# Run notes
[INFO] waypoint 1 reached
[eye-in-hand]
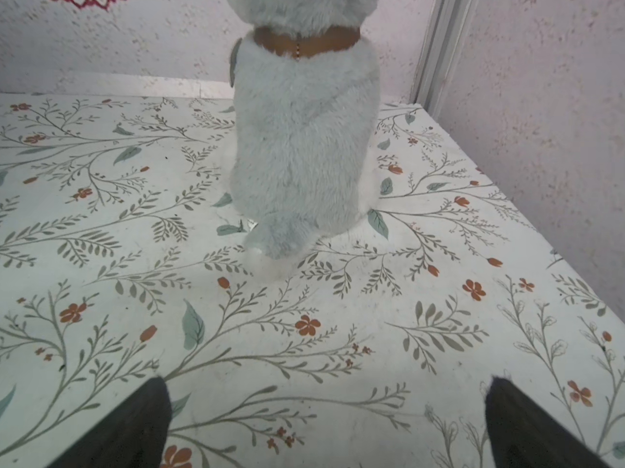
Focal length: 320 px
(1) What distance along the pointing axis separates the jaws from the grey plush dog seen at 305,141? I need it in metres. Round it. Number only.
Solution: 0.15
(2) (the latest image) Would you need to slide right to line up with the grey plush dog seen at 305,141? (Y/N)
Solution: N.
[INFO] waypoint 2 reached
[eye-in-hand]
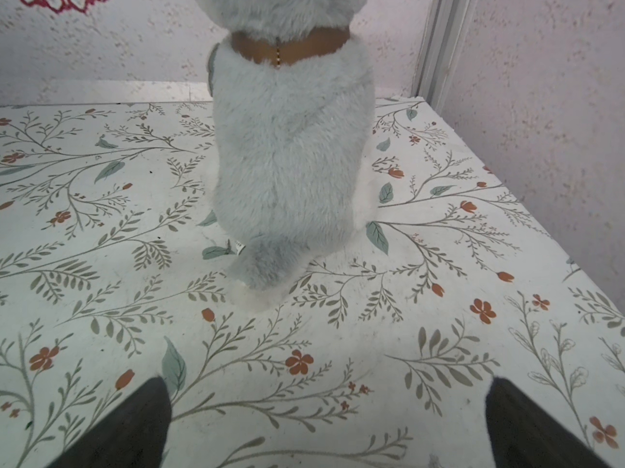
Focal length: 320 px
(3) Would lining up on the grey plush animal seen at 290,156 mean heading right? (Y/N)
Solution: N.
